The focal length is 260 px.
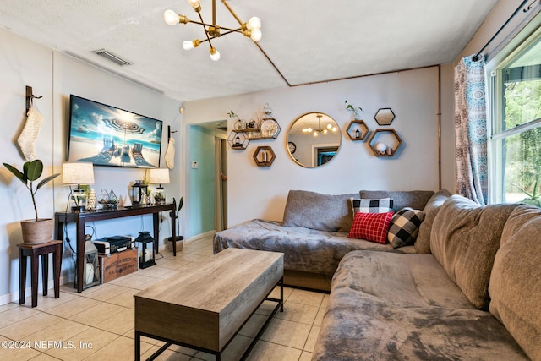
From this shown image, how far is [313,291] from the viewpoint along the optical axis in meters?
2.54

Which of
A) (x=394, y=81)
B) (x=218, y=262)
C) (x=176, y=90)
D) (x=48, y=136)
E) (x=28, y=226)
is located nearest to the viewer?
(x=218, y=262)

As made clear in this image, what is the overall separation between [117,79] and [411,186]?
3.95m

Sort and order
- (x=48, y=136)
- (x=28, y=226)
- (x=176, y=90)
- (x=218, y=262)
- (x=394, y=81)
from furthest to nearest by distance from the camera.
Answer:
(x=176, y=90) → (x=394, y=81) → (x=48, y=136) → (x=28, y=226) → (x=218, y=262)

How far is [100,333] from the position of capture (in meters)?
1.82

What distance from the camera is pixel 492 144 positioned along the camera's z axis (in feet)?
6.99

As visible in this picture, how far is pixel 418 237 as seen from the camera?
7.32 ft

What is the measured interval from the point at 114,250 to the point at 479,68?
3.95 metres

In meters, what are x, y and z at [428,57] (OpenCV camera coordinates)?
(1.75, -1.36, 2.84)

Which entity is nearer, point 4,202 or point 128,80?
point 4,202

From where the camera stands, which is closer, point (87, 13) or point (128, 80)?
point (87, 13)

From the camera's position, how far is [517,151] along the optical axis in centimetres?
182

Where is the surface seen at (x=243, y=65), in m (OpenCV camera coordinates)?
(-0.32, -1.34, 3.00)

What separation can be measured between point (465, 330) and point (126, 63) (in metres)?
3.67

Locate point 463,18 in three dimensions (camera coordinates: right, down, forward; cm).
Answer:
(160, -135, 213)

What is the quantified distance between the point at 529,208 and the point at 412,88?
2.45 metres

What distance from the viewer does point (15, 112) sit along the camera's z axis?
2.38 m

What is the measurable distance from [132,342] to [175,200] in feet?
8.41

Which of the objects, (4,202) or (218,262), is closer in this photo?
(218,262)

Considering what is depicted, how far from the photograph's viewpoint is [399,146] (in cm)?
317

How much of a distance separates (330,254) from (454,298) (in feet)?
3.83

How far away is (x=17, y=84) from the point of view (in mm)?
2391

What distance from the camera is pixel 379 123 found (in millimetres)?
3254
